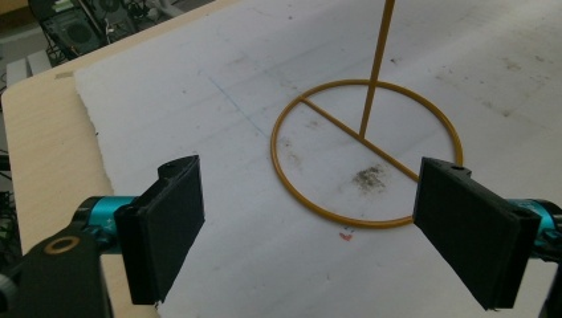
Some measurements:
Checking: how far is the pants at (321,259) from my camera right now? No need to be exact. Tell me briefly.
I can't tell, because I don't see any pants.

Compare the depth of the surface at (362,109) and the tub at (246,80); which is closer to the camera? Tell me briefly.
I can't find the tub in this picture.

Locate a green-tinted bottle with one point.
I can't find the green-tinted bottle in this picture.

